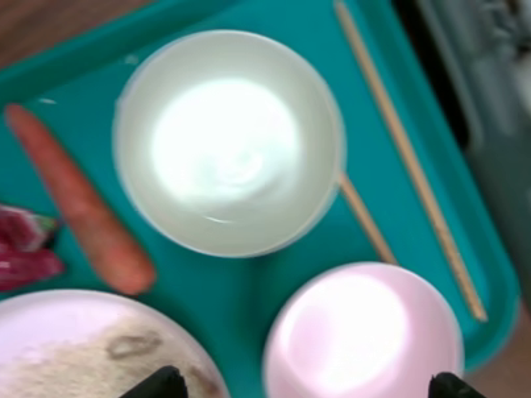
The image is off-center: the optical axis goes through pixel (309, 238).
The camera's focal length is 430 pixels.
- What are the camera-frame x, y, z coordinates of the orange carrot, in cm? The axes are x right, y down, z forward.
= (-10.6, 1.4, 24.0)
